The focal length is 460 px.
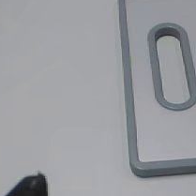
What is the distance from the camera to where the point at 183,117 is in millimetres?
397

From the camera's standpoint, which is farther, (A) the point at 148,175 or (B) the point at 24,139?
(B) the point at 24,139

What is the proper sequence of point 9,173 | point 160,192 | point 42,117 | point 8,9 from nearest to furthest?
point 160,192 → point 9,173 → point 42,117 → point 8,9

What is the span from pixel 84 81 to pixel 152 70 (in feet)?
0.219

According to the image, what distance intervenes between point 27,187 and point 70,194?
0.885 feet

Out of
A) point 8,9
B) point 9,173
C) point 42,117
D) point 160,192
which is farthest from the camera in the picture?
point 8,9

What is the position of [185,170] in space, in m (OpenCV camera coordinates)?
(0.070, 0.058, 0.370)

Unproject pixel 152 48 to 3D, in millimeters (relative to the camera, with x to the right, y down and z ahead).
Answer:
(54, -49, 453)

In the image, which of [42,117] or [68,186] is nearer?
[68,186]

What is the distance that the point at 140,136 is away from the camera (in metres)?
0.391

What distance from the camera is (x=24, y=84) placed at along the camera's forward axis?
0.452 meters

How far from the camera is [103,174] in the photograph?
0.380 meters

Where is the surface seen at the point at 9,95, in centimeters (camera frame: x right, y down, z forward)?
(-8.4, -0.3, 44.6)

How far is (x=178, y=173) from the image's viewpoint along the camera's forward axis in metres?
0.372

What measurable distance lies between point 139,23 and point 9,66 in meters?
0.139

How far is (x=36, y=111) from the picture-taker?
429mm

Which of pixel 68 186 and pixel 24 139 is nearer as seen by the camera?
pixel 68 186

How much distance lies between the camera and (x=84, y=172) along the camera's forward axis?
1.257ft

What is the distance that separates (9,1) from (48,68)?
0.121 metres

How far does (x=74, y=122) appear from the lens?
0.416 metres

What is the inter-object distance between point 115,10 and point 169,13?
6.0 centimetres

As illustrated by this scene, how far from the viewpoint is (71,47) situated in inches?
18.71

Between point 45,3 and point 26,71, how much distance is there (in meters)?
0.103
